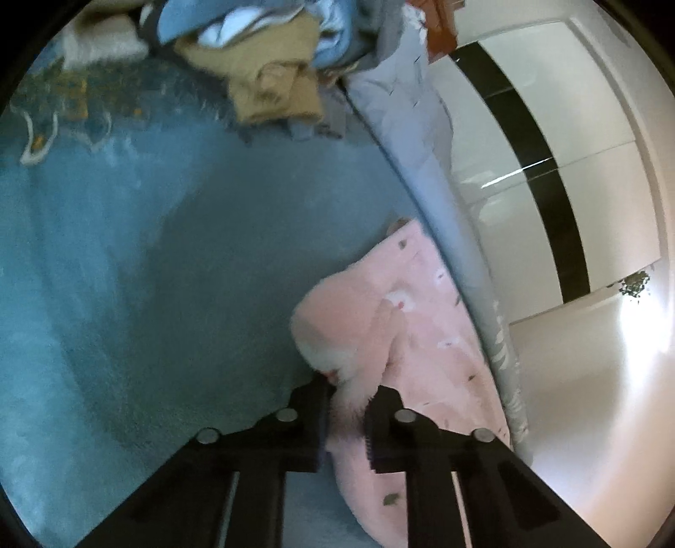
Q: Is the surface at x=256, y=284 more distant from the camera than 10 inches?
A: no
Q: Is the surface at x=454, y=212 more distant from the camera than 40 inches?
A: no
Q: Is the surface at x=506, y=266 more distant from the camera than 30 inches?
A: yes
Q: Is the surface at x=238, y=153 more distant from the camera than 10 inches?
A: no
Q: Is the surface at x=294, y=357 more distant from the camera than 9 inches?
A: no
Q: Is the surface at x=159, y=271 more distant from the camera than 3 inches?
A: yes
